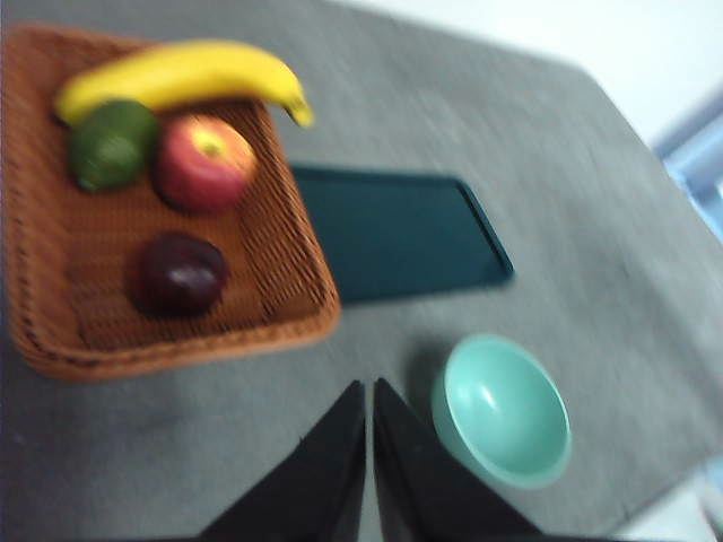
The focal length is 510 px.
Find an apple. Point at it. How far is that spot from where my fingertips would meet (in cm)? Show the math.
Where the fingertips would meet: at (374, 394), depth ≈ 12.3 cm
Apple: at (205, 165), depth ≈ 37.1 cm
Forward = object depth − fingertip depth = 37.1 − 12.3 = 24.8 cm
Right of the fingertips ≈ -12.0 cm
Down from the fingertips ≈ -10.6 cm
Distance = √(forward² + right² + down²) = √(24.8² + (-12.0)² + (-10.6)²) = 29.5 cm
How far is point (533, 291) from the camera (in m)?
0.598
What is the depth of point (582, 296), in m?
0.639
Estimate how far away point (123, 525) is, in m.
0.296
